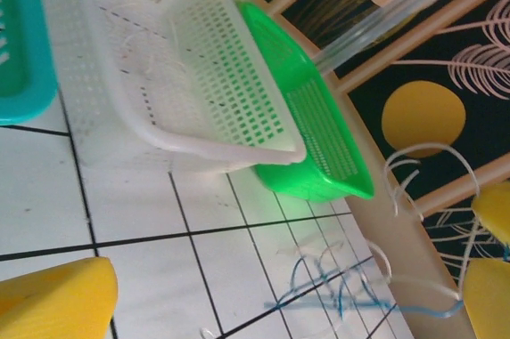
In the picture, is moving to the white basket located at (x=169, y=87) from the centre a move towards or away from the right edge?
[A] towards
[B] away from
B
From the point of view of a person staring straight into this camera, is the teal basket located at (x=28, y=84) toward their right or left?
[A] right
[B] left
A
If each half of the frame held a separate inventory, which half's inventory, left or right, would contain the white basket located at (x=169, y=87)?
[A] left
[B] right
A
